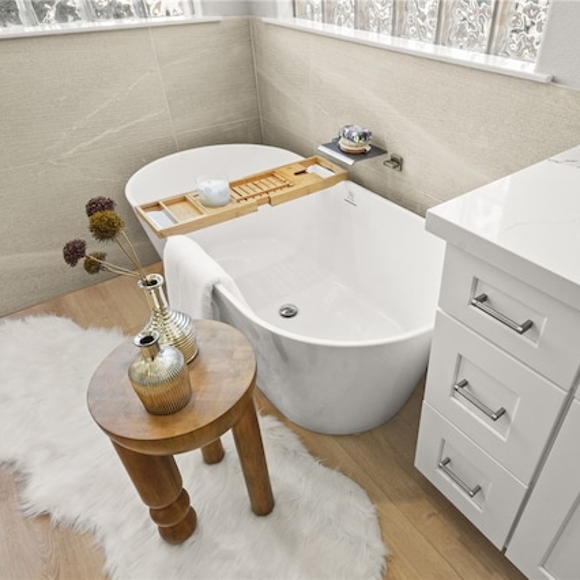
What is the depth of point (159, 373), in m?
0.933
